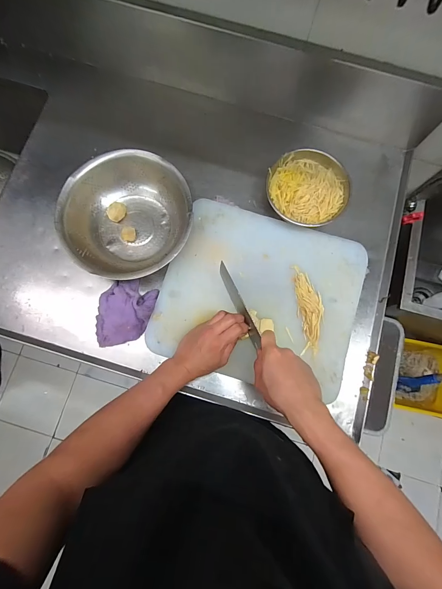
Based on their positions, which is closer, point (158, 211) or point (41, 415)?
point (158, 211)

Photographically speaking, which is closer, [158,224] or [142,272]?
[142,272]

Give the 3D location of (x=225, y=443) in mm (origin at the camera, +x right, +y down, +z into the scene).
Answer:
(5, 161, 299)

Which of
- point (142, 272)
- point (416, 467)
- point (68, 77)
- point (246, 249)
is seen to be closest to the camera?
point (142, 272)

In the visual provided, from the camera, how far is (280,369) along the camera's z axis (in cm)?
40.1

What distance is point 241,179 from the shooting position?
661mm

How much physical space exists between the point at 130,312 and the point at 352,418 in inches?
18.83

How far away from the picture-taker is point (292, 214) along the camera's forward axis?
570 mm

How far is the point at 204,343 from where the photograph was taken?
477 mm

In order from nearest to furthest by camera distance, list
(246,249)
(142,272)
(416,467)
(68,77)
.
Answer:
(142,272), (246,249), (68,77), (416,467)

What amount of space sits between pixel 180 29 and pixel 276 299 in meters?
0.640

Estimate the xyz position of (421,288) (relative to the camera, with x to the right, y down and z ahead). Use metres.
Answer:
(0.851, -0.025, 1.179)

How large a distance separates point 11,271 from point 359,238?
0.757m

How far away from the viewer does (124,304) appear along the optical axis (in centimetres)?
53.0

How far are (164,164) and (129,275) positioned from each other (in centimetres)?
23.7

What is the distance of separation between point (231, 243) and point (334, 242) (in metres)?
0.221

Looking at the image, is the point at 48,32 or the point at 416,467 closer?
the point at 48,32

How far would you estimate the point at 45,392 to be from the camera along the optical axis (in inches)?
54.34

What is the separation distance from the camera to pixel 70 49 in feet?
2.085

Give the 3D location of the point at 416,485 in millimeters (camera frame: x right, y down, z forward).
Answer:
(922, 902, 1309)

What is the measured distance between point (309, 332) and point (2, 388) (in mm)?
1500

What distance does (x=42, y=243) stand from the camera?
601 millimetres

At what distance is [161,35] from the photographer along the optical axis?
0.629 meters
